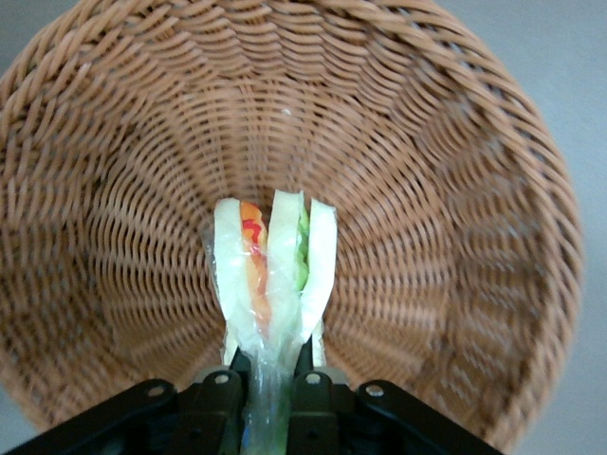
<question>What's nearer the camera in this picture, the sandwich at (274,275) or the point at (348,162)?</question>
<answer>The sandwich at (274,275) is nearer.</answer>
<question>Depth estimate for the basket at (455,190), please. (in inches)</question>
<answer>It's about 7 inches away.</answer>
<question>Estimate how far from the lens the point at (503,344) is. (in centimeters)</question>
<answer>It's roughly 18 centimeters from the lens.</answer>
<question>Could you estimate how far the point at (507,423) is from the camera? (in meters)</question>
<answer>It's roughly 0.18 meters from the lens.</answer>
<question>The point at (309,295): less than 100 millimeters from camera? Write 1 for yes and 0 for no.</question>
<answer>0</answer>
